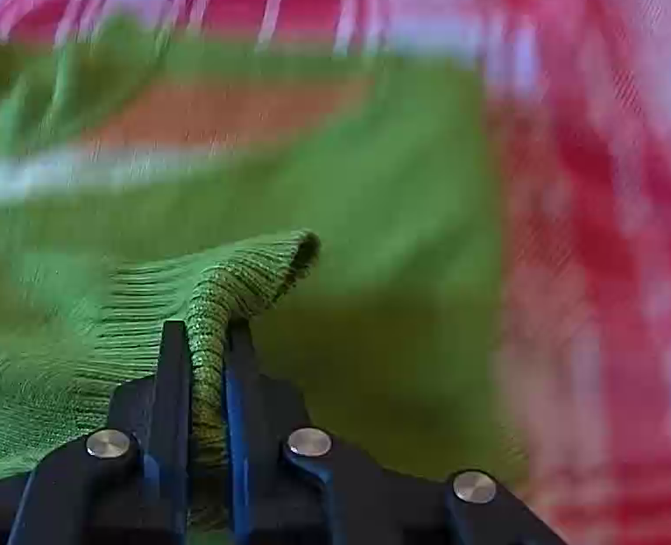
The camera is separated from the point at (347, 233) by 6 in.
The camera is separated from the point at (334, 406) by 5 in.
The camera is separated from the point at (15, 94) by 8 in.
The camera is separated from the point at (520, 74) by 9 in.
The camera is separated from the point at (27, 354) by 5 in.
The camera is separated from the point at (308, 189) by 7 in.
